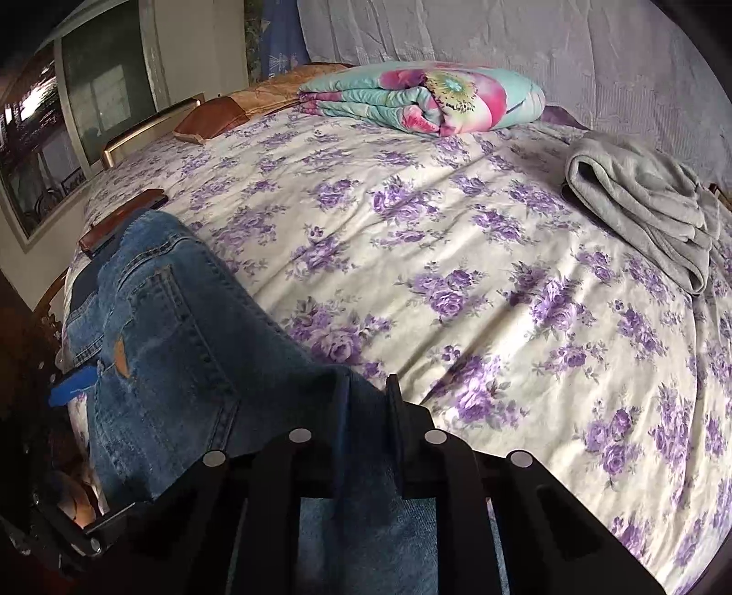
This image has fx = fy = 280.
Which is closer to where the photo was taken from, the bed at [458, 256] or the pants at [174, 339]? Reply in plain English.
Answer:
The pants is closest.
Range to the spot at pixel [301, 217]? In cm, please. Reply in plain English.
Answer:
I'd estimate 23.1 cm.
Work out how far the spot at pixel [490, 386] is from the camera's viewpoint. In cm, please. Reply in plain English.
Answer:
Approximately 14.1 cm.
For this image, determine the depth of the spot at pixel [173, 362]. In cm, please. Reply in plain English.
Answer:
The spot at pixel [173, 362] sits about 11.4 cm away.
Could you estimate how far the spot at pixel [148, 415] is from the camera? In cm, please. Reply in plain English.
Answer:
About 10.0 cm.
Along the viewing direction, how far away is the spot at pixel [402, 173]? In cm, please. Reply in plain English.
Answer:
It's 27.4 cm away.
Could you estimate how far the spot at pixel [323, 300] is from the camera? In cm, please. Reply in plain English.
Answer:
Roughly 18.7 cm from the viewpoint.
